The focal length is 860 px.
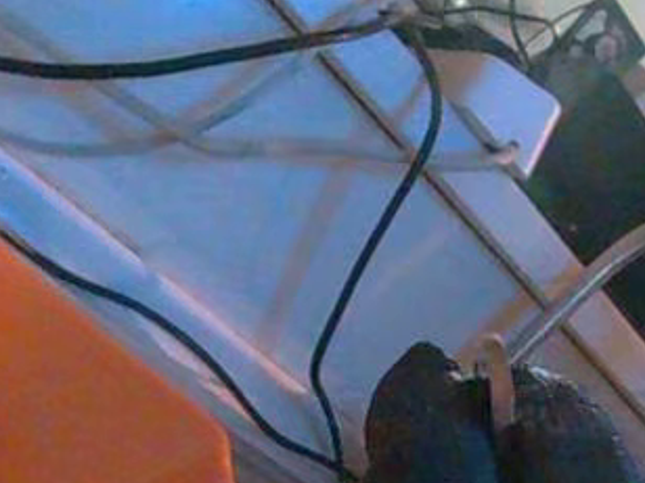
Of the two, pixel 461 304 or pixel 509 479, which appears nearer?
pixel 509 479

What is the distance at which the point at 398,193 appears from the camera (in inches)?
18.40

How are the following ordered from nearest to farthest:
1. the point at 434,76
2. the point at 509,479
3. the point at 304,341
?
the point at 509,479, the point at 434,76, the point at 304,341

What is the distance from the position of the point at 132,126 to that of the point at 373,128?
0.144 m

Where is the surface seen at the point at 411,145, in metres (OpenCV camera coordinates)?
(0.057, -0.058, 0.531)

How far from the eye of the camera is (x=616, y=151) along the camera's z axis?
2.241 feet

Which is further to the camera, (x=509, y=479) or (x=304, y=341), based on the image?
(x=304, y=341)

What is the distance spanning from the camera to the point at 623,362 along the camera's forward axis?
624 millimetres

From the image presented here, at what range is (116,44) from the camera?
0.488 meters

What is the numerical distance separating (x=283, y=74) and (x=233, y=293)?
0.143 meters

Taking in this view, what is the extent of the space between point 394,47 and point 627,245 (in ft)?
0.646

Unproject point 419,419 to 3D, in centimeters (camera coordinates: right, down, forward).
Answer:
(0.8, 1.5, 7.1)

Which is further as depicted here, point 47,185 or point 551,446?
point 47,185

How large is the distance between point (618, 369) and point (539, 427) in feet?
1.962

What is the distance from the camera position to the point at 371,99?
1.694 ft

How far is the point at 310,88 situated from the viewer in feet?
1.716

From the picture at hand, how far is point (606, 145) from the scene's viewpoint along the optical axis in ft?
2.235

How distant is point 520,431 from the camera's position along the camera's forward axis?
7.4cm

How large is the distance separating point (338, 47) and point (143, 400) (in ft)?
0.968

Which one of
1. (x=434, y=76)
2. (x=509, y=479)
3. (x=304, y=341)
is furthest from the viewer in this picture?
(x=304, y=341)

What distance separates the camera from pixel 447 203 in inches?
22.43

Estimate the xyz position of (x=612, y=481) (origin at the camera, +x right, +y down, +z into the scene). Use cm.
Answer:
(2.4, 2.0, 6.5)

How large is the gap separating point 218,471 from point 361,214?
0.341 metres
